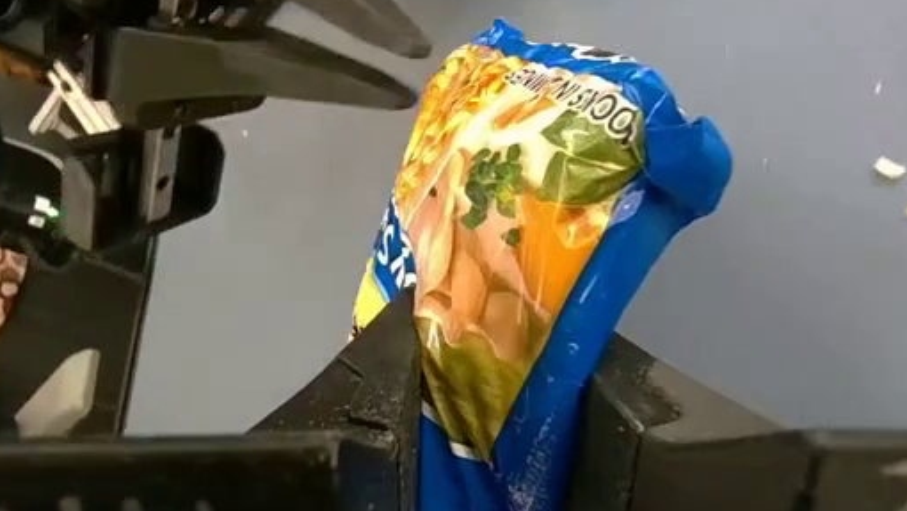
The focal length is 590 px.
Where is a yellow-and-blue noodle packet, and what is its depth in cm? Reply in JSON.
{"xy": [518, 275], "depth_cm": 7.6}
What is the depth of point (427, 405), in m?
0.081
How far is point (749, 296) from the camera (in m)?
0.135
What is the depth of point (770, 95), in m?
0.151
